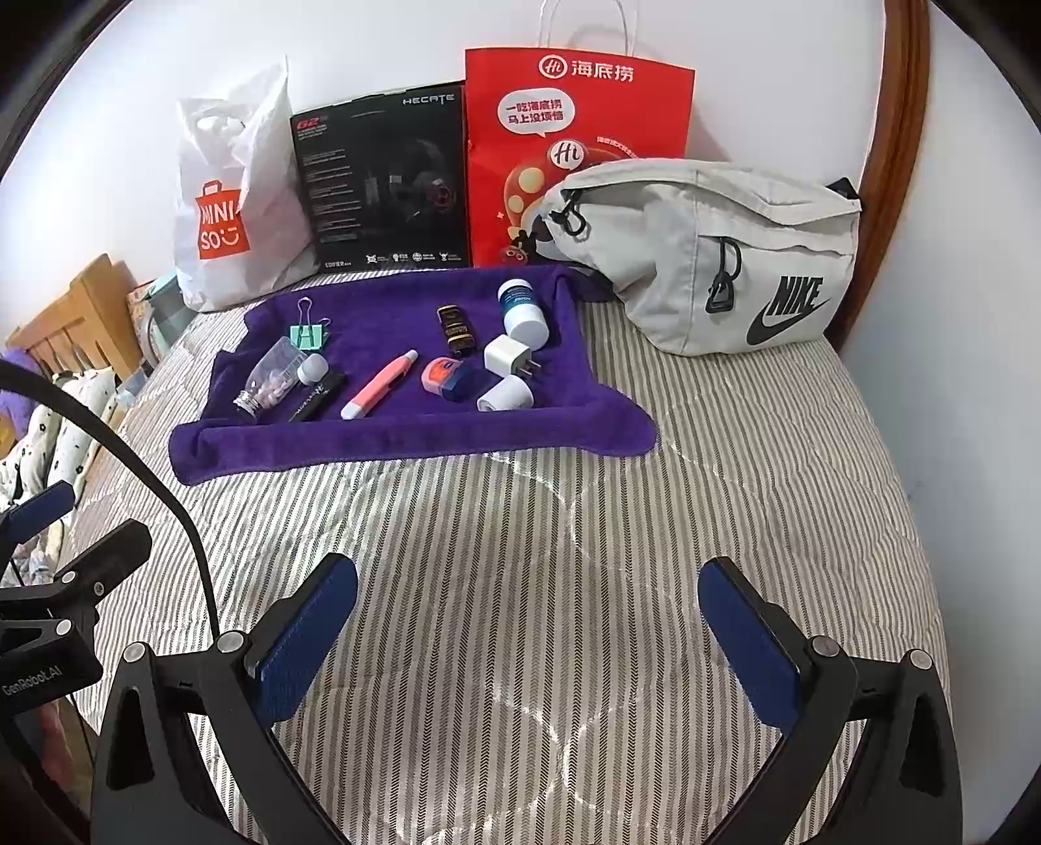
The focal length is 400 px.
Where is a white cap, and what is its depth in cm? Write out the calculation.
Location: (511, 394)
Opposite edges: (482, 395), (530, 390)
Span in pixels = sqrt((530 - 482)^2 + (395 - 390)^2) = 48 px
Actual span ≈ 3.4 cm
Distance = focal length * actual span / span in pixels = 400 * 3.4 / 48 = 28.3 cm
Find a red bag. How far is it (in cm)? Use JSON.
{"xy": [547, 112], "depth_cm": 28.6}
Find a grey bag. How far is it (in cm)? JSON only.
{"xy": [717, 256], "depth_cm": 27.6}
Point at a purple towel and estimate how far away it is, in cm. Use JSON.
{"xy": [381, 318], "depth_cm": 38.3}
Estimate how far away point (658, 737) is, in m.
0.168
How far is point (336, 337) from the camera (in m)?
0.365
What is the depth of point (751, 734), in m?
0.162
